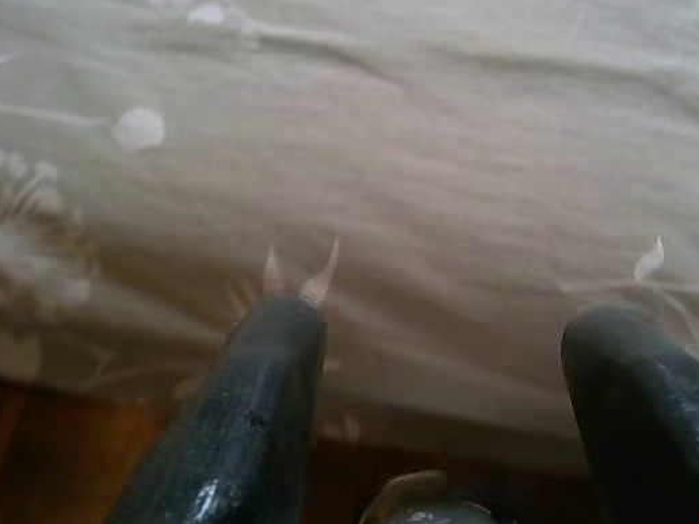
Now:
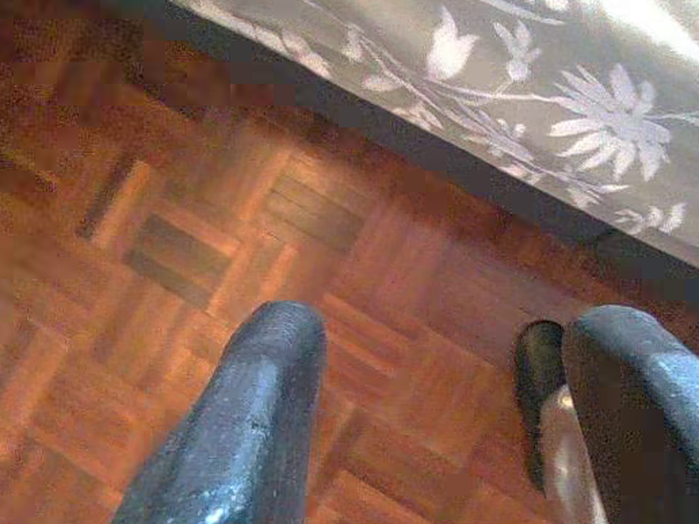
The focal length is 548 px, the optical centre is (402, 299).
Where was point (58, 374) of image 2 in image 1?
out of view
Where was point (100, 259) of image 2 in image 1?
out of view
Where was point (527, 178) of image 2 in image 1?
hidden
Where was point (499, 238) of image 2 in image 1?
hidden
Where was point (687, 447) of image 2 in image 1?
on the gripper
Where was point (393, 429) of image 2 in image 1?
out of view
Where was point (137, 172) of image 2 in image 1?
out of view
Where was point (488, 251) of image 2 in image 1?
hidden
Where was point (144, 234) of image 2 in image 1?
out of view
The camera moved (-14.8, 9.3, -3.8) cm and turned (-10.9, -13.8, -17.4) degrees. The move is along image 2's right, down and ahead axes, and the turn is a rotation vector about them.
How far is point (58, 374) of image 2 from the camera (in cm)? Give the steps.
Same point in image 1: out of view, so can't triangulate
Depth by eye ≈ 74.1 cm
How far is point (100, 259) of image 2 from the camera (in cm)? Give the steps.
Same point in image 1: out of view, so can't triangulate
Depth by eye ≈ 74.4 cm
